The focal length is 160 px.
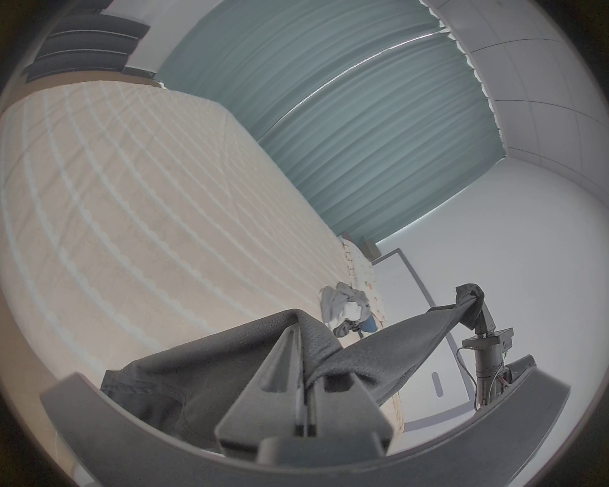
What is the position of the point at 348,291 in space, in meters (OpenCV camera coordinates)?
(0.196, 0.209, 0.693)

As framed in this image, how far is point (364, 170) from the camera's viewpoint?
149.7 cm

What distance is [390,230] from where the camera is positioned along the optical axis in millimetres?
1827

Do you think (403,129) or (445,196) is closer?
(403,129)

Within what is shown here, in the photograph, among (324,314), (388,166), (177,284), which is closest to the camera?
(177,284)

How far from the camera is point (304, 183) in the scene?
1618 millimetres

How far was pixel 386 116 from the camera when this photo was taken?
1192 mm

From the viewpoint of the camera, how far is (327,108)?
48.13 inches

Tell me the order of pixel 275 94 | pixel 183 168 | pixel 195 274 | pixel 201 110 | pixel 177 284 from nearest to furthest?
pixel 177 284, pixel 195 274, pixel 183 168, pixel 201 110, pixel 275 94

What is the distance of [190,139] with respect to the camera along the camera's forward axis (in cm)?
47.6

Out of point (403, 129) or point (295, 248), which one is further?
point (403, 129)

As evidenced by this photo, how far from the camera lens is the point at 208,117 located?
673 mm

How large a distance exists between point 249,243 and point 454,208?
6.731 feet

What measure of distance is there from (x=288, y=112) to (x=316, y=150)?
447 mm

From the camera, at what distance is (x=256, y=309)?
377mm

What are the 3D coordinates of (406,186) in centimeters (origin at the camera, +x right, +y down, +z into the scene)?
(109.6, -61.1, 153.1)

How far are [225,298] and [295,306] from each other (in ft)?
0.80

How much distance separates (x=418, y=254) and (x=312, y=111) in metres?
1.65

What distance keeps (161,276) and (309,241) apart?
738 mm

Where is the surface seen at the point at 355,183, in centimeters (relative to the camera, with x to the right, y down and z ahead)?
(52.7, -61.3, 157.4)

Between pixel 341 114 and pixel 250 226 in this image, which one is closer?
pixel 250 226

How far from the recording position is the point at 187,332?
223 mm

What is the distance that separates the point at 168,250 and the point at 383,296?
4.860 ft
